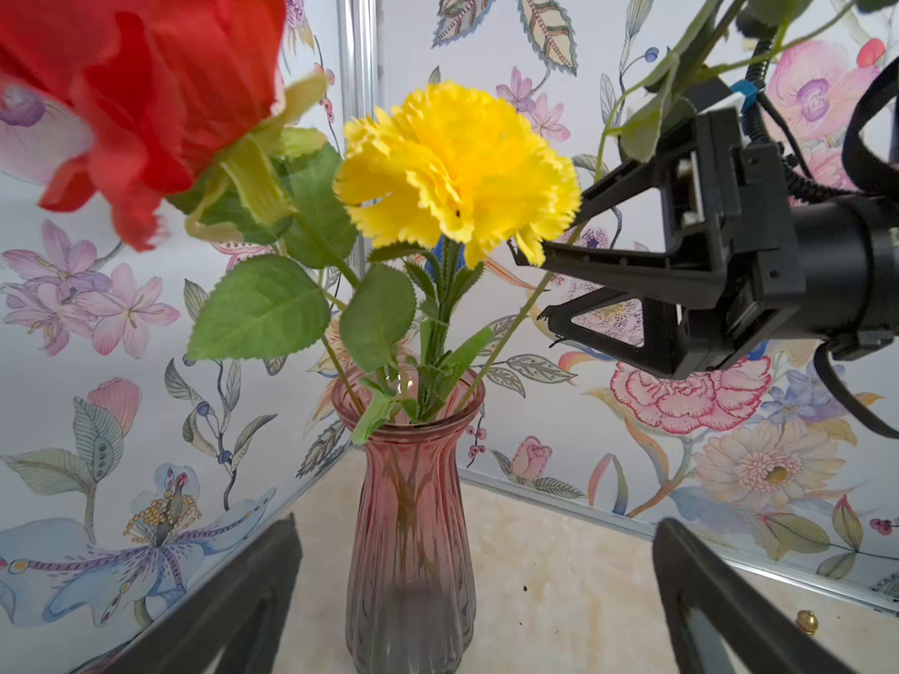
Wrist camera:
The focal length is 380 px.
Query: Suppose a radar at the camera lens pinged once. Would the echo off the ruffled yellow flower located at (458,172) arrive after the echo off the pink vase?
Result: no
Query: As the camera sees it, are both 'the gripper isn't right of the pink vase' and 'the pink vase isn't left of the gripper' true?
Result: no
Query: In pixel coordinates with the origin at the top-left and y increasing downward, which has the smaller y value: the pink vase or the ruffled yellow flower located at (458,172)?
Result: the ruffled yellow flower
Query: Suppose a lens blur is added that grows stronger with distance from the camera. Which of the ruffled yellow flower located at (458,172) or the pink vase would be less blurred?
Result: the ruffled yellow flower
